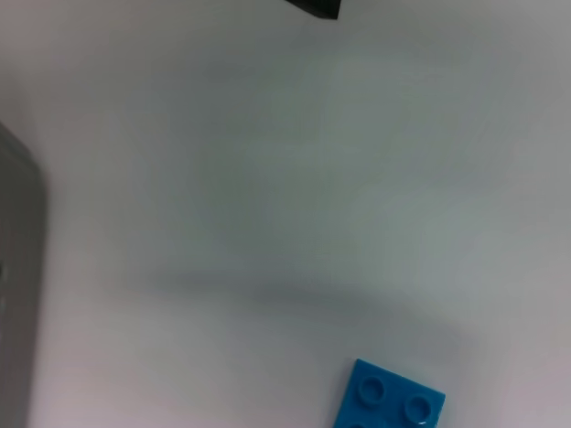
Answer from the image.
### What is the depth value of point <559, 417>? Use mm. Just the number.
190

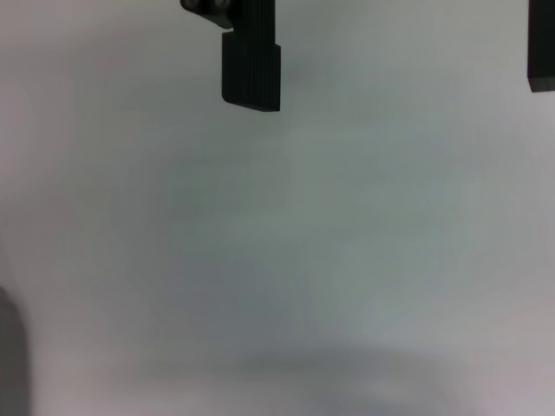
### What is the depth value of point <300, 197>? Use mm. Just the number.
231

